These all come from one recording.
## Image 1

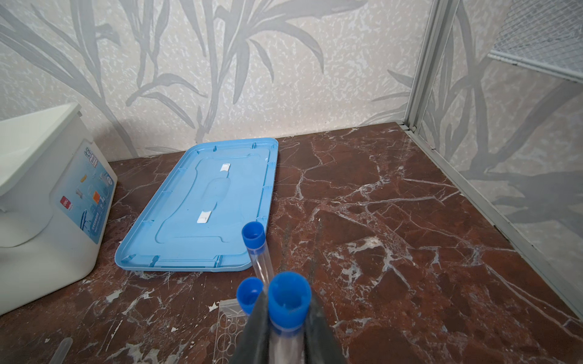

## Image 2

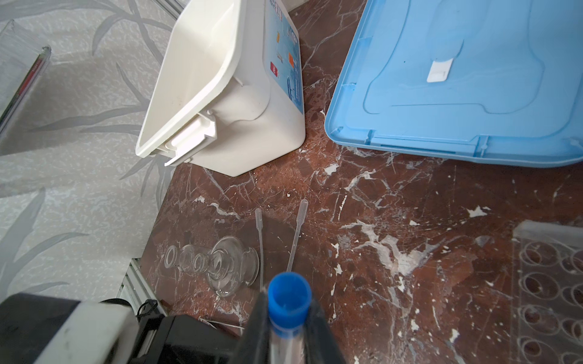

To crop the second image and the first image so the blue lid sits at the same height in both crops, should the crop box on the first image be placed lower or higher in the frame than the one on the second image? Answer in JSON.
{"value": "higher"}
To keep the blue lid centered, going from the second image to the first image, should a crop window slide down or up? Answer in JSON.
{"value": "up"}
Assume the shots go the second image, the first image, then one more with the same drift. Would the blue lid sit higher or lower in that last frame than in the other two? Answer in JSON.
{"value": "higher"}
